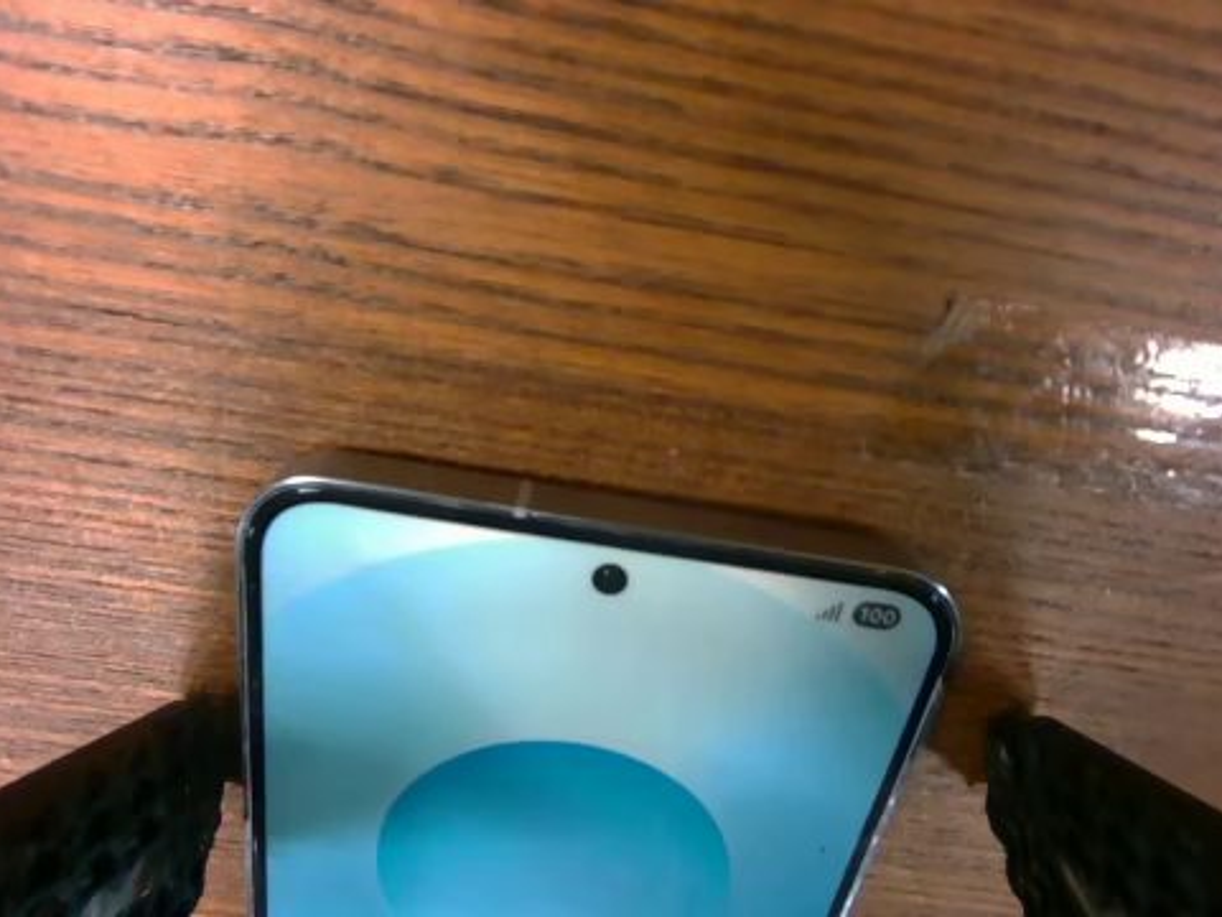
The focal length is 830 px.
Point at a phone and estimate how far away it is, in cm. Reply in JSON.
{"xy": [589, 704], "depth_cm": 8.8}
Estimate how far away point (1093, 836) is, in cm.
8.0
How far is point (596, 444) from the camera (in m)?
0.081
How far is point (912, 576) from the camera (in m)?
0.083
